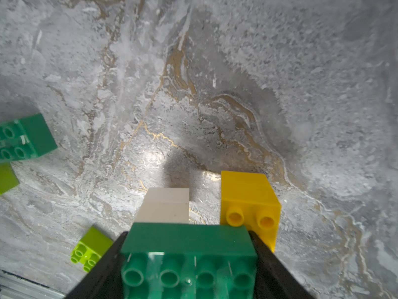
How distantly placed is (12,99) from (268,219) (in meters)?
0.220

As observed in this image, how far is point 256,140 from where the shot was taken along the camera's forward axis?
12.3 cm

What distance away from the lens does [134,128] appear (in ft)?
0.432

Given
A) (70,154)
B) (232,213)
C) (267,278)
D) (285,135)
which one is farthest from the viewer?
(70,154)

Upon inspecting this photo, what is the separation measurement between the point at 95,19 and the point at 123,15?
21 mm

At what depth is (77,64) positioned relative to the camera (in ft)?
0.385

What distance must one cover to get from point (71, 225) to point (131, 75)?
7.05 inches

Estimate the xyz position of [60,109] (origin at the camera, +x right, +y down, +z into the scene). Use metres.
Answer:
(-0.117, -0.031, 0.134)

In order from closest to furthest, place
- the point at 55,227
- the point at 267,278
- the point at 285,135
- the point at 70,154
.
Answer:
1. the point at 267,278
2. the point at 285,135
3. the point at 70,154
4. the point at 55,227

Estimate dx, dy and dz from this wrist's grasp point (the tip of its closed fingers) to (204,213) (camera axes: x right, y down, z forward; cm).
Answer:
(0.9, 0.6, 5.9)

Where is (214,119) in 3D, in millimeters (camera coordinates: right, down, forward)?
(11, -20, 121)

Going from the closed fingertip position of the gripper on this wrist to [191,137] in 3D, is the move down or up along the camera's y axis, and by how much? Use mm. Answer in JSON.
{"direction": "up", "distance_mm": 58}

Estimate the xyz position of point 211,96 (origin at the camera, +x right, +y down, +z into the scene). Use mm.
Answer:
(8, -34, 115)

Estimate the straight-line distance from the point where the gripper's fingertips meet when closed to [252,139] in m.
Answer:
0.075

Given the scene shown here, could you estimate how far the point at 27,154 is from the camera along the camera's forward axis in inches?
5.13

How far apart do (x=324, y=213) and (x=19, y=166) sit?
0.288 m

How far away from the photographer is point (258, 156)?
0.127m

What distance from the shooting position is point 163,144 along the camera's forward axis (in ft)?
0.437

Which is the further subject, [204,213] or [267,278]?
[204,213]

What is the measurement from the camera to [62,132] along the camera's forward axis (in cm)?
14.2

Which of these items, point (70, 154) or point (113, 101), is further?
point (70, 154)

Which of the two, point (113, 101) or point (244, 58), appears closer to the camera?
point (244, 58)

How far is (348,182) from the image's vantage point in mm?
126

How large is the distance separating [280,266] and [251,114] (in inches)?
3.17

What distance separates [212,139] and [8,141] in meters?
0.167

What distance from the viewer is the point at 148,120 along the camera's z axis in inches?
5.02

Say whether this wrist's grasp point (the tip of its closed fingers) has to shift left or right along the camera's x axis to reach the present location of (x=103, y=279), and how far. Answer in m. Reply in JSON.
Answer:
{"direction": "left", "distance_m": 0.032}
